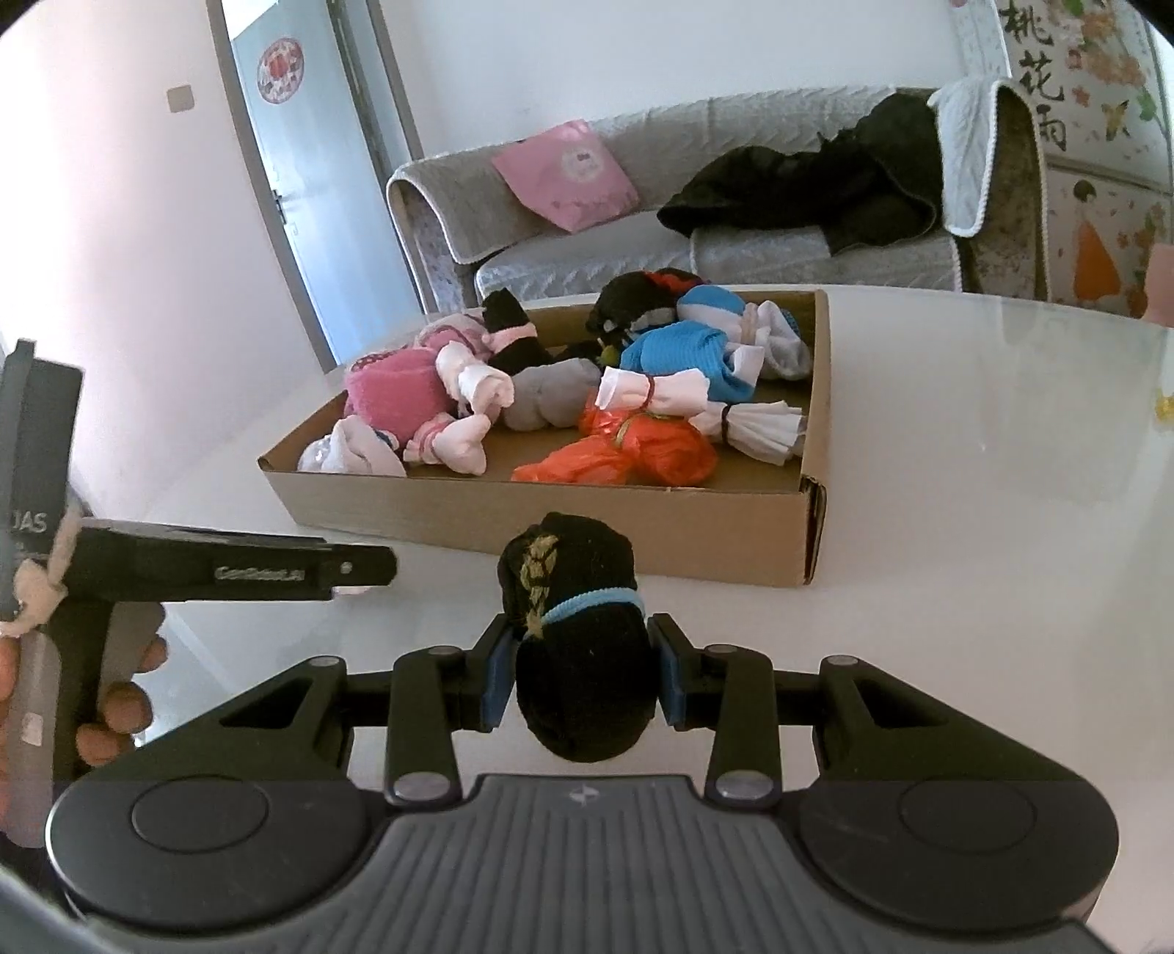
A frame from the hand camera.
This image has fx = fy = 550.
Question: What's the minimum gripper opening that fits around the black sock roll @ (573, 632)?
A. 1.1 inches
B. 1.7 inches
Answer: A. 1.1 inches

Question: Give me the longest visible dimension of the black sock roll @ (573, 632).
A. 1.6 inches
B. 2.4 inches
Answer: B. 2.4 inches

